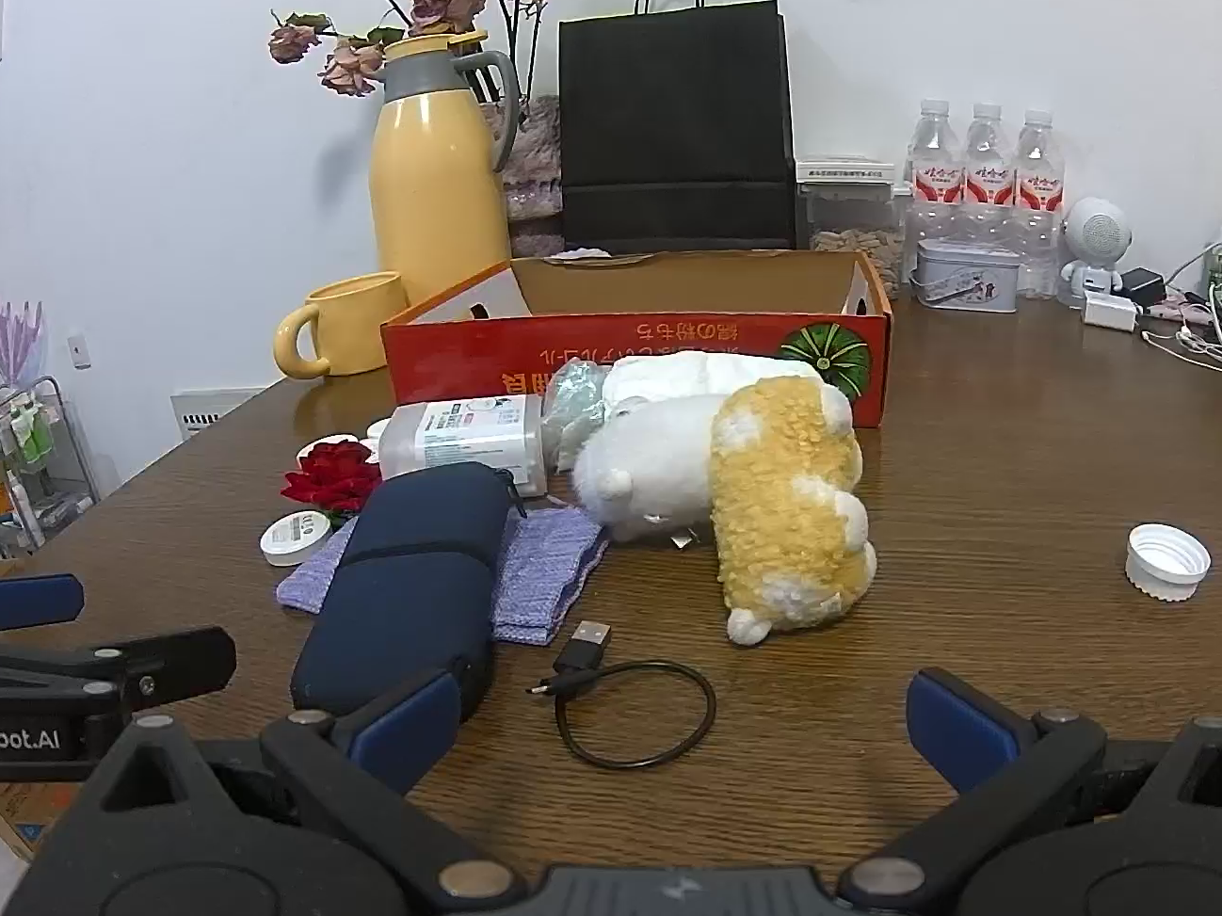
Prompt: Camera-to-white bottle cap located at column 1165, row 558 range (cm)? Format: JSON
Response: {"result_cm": 24.9}

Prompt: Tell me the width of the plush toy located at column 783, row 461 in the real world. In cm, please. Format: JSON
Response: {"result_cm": 5.3}

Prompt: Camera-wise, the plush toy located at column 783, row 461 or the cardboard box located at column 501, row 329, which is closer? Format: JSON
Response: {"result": "plush toy"}

